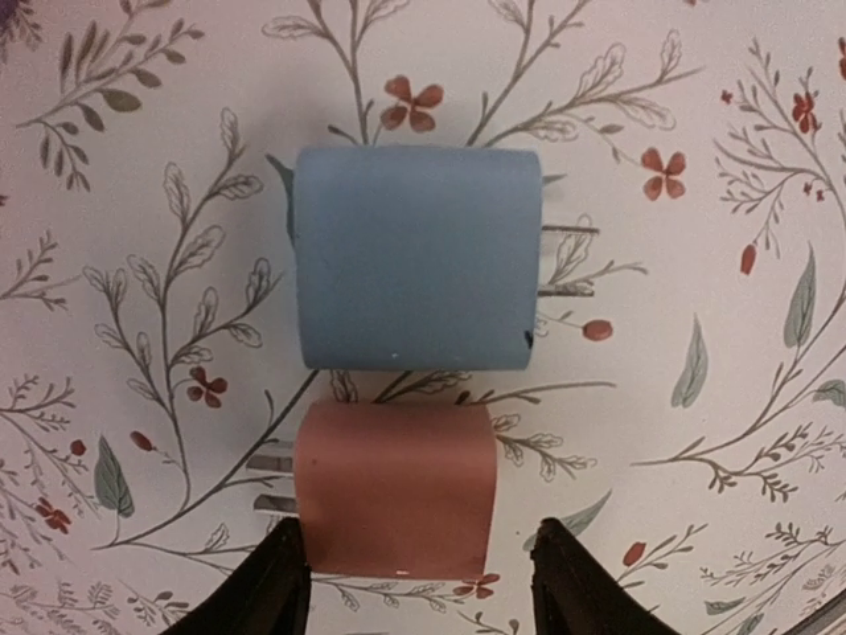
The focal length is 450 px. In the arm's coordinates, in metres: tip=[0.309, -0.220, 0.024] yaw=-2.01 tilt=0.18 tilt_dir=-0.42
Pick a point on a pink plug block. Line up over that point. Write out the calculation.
Pink plug block: pixel (394, 482)
Where the gripper would land: (420, 543)
Error right in the image ≈ -0.005 m
Error up in the image ≈ 0.020 m
Image right, in the arm's axes = (cos(yaw), sin(yaw)) = (cos(-2.01), sin(-2.01)) = (-0.425, -0.905)
Image up, in the arm's axes = (-sin(yaw), cos(yaw)) = (0.905, -0.425)
Move = error right × image right + error up × image up = -0.005 × (-0.425, -0.905) + 0.020 × (0.905, -0.425) = (0.020, -0.004) m
New position = tip + move = (0.309, -0.220) + (0.020, -0.004) = (0.329, -0.224) m
Distance to move = √(0.020² + (-0.004)²) = 0.02040 m
Lined up before the move (within 0.02 m)? 0.02040 ≥ 0.02, so no
